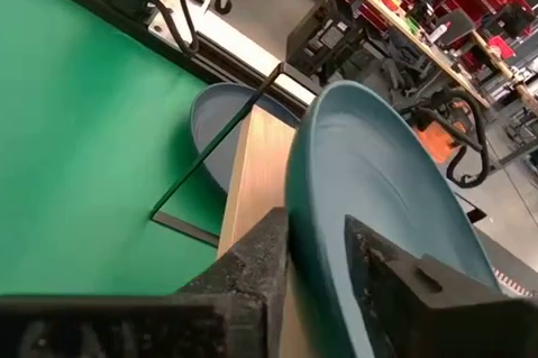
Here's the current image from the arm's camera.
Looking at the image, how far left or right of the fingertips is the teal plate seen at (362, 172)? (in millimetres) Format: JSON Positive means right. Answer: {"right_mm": 30}
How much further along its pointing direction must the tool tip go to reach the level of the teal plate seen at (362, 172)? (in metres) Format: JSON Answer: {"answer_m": 0.062}
